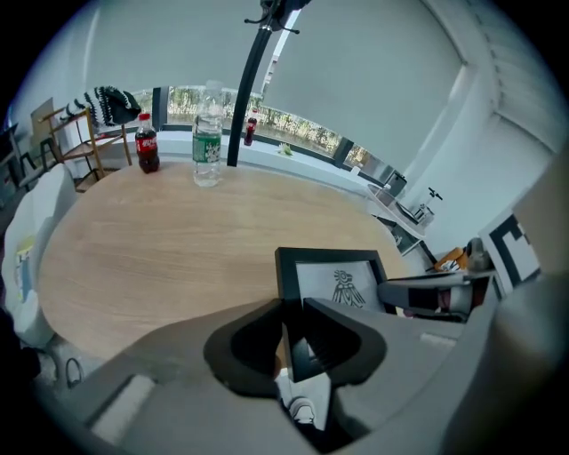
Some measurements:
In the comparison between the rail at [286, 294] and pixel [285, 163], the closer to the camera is the rail at [286, 294].
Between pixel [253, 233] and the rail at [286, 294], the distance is 156 millimetres.
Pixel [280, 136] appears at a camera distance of 1010 millimetres.
